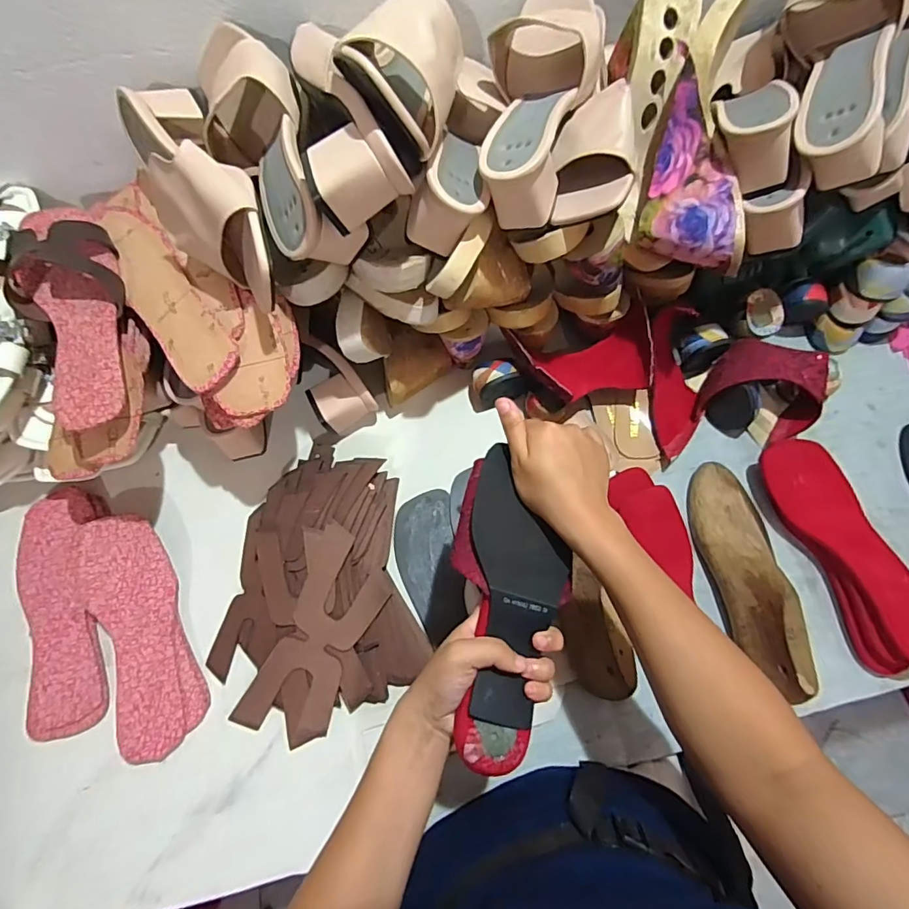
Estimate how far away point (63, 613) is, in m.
0.51
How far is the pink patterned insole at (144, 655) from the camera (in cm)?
50.1
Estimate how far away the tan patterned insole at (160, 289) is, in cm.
45.0
